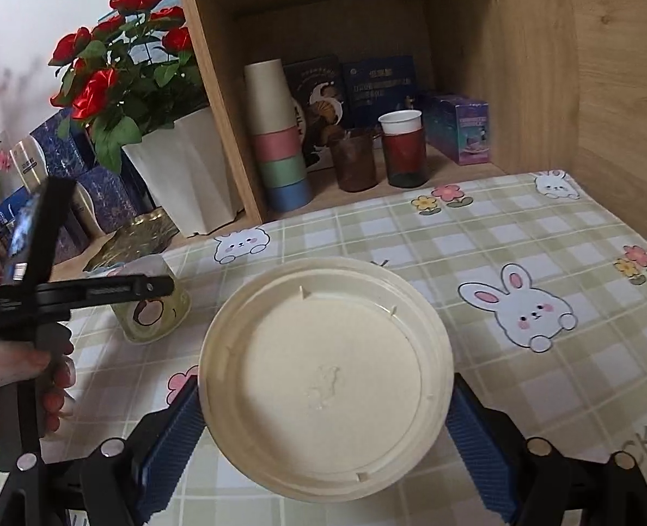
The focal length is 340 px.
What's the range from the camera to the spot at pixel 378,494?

Somewhere near 5.6 in.

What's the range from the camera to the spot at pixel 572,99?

Somewhere near 14.5 in.

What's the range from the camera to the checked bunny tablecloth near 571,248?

Somewhere near 10.7 in.

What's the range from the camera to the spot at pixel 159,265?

Somewhere near 11.5 in.

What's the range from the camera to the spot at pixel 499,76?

Somewhere near 16.4 in.

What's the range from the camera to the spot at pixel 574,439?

Somewhere near 5.2 in.

